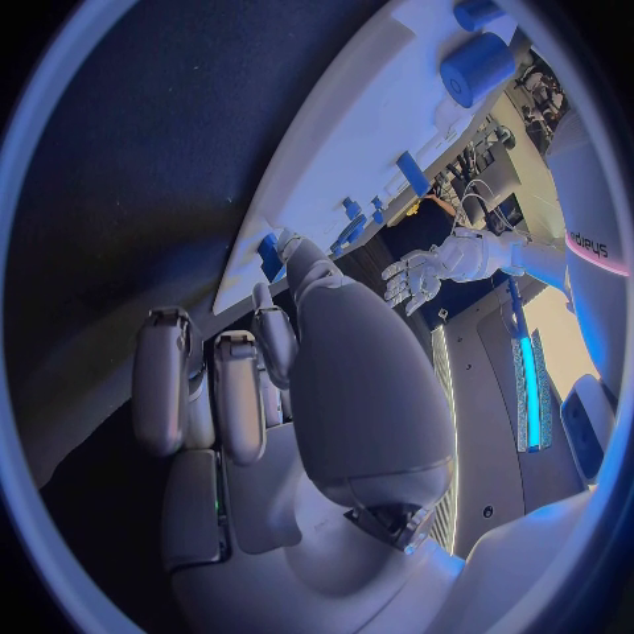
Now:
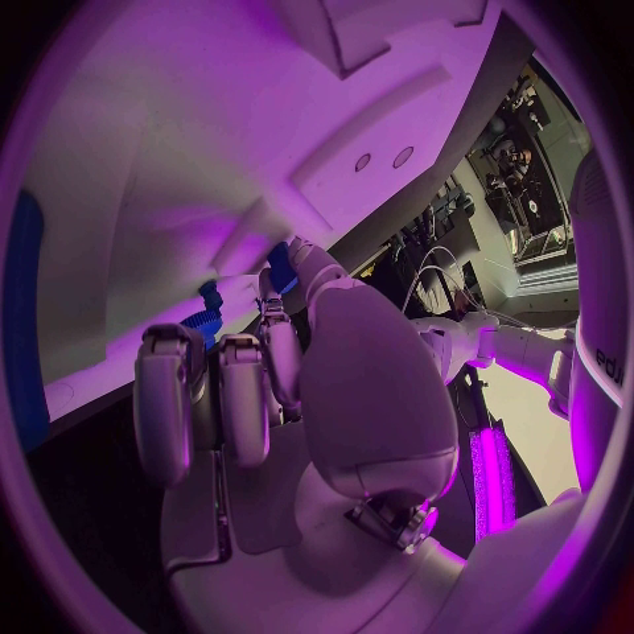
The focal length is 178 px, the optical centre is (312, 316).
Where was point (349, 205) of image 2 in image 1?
[426, 161]
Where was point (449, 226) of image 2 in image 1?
[490, 159]
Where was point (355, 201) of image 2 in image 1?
[428, 159]
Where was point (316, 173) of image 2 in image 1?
[423, 154]
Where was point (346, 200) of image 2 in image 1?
[426, 160]
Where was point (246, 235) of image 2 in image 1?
[398, 177]
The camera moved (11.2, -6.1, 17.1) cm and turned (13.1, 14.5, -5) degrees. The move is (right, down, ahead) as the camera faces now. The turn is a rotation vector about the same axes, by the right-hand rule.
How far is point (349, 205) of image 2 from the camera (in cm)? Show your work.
Same point in image 1: (426, 161)
Lens distortion: too large to triangulate
Depth ≈ 14.2 cm
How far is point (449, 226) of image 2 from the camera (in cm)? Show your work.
Same point in image 1: (490, 159)
Lens distortion: too large to triangulate
Depth ≈ 101.4 cm
